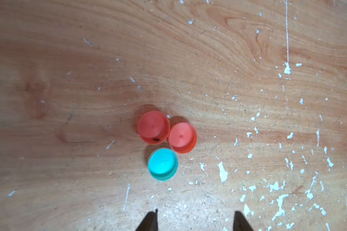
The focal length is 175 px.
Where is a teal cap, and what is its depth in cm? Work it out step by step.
Position in the image: (162, 164)
Endpoints: (157, 180), (168, 149)
Size in the image = sqrt((168 - 157)**2 + (180 - 149)**2) = 33 px
Actual size ~ 2.7 cm
Depth = focal length * actual size / size in the image = 175 * 2.7 / 33 = 14.3 cm
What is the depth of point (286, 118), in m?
0.214
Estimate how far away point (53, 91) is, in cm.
12.6
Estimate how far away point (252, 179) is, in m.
0.197
